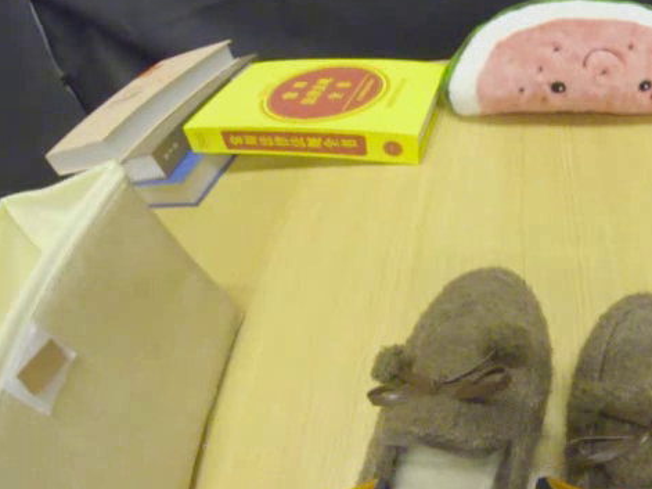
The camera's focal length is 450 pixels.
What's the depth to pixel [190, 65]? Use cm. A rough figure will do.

~56 cm.

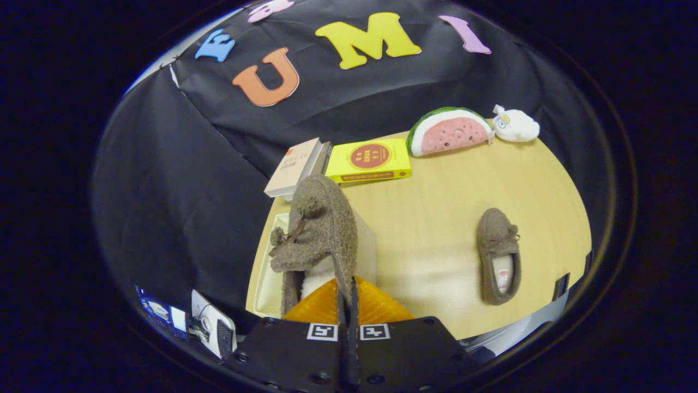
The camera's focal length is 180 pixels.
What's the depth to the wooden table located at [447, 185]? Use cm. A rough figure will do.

~44 cm.

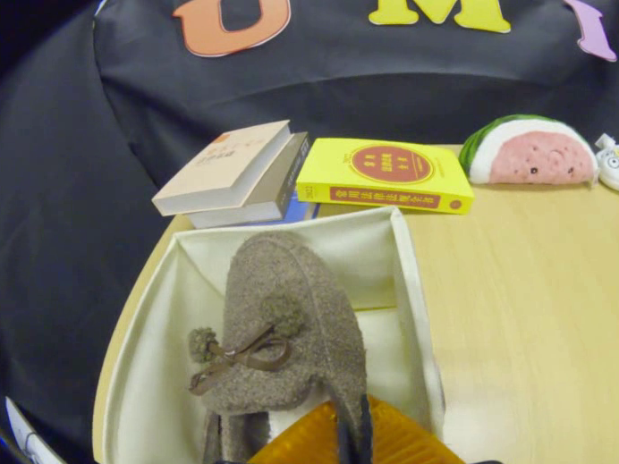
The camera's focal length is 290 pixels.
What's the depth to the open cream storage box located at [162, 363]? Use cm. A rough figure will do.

~17 cm.

